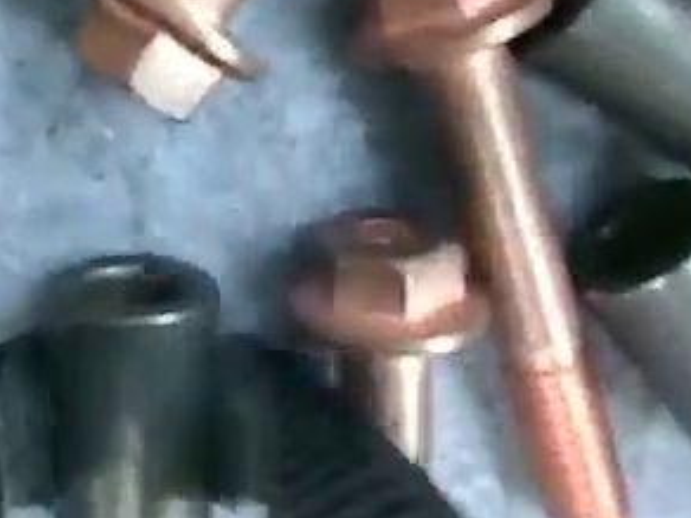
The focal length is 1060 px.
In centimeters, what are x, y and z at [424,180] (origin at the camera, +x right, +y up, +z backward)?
(0.9, 0.9, -12.8)

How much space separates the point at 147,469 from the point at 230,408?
1.1 centimetres

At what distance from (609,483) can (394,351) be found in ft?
0.112

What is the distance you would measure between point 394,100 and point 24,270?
0.048 m

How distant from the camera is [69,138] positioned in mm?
119

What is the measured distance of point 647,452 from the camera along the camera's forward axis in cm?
14.6

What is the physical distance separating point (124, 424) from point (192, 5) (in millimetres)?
44

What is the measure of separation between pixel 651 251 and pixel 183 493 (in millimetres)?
58

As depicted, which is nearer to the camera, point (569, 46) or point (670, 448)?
point (569, 46)

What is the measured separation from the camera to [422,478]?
4.19 inches

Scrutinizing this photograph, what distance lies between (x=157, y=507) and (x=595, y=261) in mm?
57

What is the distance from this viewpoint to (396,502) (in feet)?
0.337

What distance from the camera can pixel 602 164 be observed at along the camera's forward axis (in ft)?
0.428

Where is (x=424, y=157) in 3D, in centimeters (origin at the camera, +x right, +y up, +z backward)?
(0.9, 1.2, -12.7)

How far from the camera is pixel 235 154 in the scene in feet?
0.403

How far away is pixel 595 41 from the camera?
0.110 m

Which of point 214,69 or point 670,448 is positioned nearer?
point 214,69

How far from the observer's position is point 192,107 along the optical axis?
11.0cm

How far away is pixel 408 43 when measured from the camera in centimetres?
11.1

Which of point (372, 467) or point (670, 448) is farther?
point (670, 448)

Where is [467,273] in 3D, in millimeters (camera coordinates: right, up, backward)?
(14, -1, -124)
